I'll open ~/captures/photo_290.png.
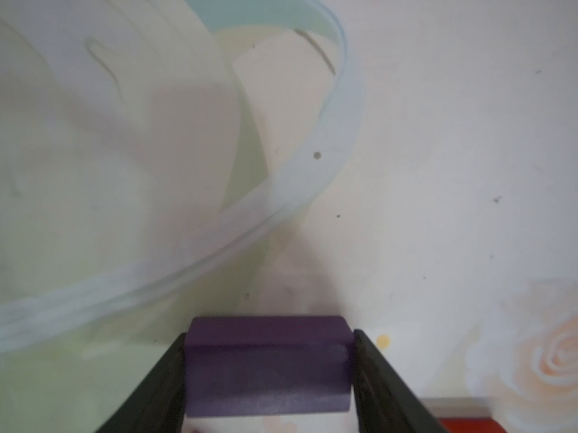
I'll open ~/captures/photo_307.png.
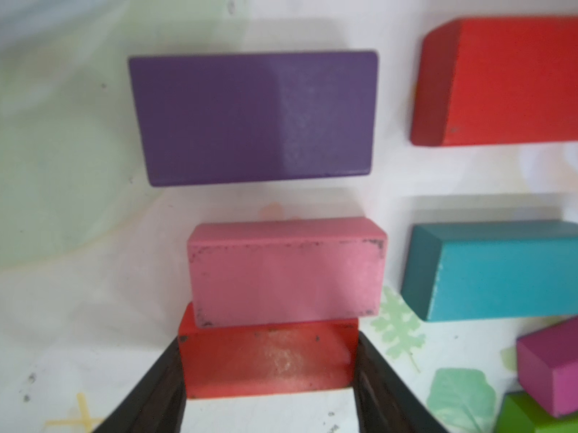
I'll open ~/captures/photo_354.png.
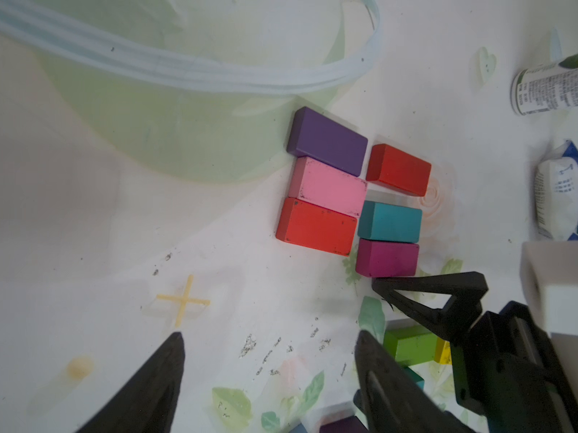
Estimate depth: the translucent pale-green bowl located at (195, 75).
about 14.3 centimetres
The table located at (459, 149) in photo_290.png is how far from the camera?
about 9.6 centimetres
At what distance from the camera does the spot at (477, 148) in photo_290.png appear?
about 9.7 centimetres
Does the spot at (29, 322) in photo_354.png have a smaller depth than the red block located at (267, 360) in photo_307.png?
no
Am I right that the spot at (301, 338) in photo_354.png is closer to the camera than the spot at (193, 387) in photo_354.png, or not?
no
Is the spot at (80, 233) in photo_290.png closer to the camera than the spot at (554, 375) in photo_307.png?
yes
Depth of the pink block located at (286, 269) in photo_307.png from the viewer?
about 7.4 centimetres
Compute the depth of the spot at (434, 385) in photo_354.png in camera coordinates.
about 29.6 centimetres
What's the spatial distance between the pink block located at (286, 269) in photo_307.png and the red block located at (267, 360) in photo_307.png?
about 3.3 centimetres
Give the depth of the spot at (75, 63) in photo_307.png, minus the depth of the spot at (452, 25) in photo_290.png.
-2.4 centimetres
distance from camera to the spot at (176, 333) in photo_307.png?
about 9.4 centimetres
